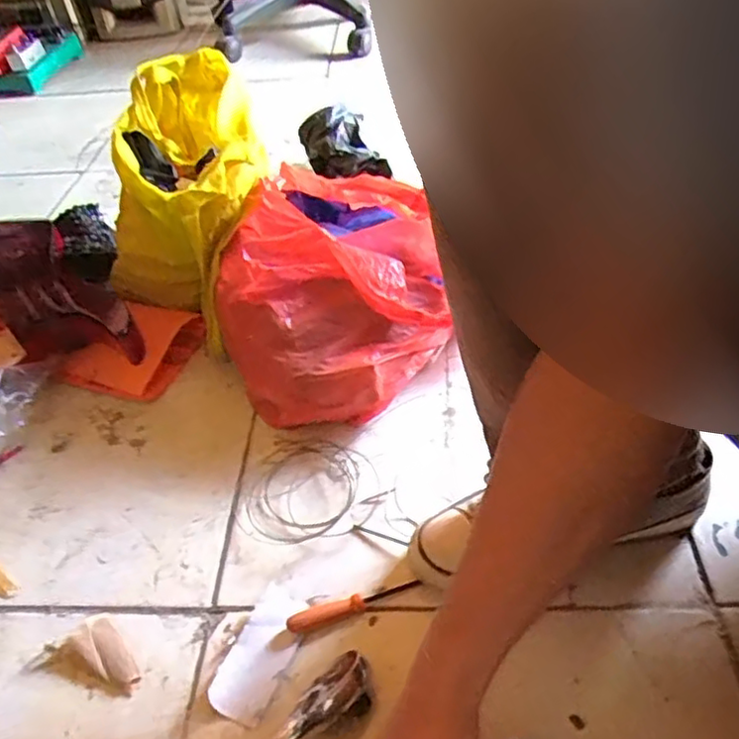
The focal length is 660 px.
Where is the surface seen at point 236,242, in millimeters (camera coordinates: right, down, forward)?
(-134, -128, 663)

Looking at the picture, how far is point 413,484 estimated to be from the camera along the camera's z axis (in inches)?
24.22

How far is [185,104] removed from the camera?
782 millimetres

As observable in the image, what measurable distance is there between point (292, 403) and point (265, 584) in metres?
0.17

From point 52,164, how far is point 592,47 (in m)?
0.94

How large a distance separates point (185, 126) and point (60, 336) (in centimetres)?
28.8

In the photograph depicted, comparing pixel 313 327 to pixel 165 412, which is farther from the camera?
pixel 165 412

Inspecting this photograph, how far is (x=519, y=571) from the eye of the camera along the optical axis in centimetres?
36.1

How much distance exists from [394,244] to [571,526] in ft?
1.27

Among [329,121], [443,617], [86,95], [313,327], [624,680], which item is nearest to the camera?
[443,617]

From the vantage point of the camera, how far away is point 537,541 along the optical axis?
14.20 inches

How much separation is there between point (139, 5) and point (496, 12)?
138.5 centimetres

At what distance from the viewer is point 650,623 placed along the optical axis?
1.673 feet

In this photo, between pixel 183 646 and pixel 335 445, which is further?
pixel 335 445

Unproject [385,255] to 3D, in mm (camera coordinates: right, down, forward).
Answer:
(17, -117, 672)

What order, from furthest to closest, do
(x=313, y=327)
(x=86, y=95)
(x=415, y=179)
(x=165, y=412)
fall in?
(x=86, y=95), (x=415, y=179), (x=165, y=412), (x=313, y=327)

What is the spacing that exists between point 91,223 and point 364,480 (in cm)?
57.5

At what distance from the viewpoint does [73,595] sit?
563mm

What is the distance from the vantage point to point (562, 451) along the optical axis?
1.179 ft

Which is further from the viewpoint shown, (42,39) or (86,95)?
(42,39)

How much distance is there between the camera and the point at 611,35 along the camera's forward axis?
72.7 cm

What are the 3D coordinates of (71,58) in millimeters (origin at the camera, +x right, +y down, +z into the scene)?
(-728, -760, 1610)

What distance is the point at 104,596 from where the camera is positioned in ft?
1.84
